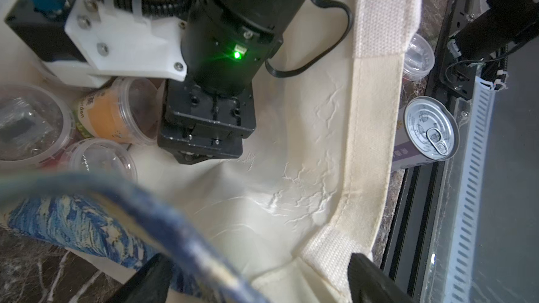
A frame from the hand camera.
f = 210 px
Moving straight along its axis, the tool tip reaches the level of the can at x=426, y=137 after 6.1 in.
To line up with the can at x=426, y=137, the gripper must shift right.
